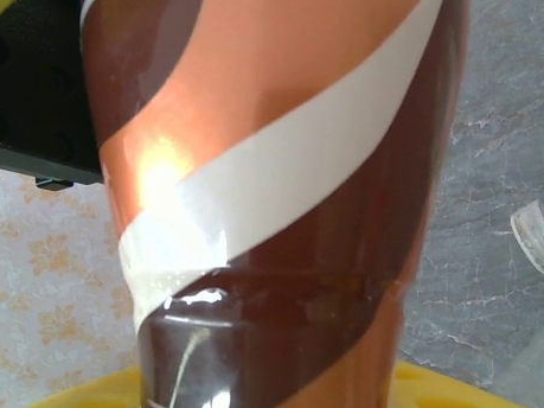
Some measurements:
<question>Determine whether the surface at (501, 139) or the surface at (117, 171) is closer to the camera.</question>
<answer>surface at (117, 171)</answer>
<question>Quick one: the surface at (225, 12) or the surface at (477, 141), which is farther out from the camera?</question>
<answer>surface at (477, 141)</answer>
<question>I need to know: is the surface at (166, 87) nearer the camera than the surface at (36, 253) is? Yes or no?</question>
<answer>yes</answer>
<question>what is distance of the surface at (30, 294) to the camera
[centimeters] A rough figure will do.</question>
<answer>58</answer>
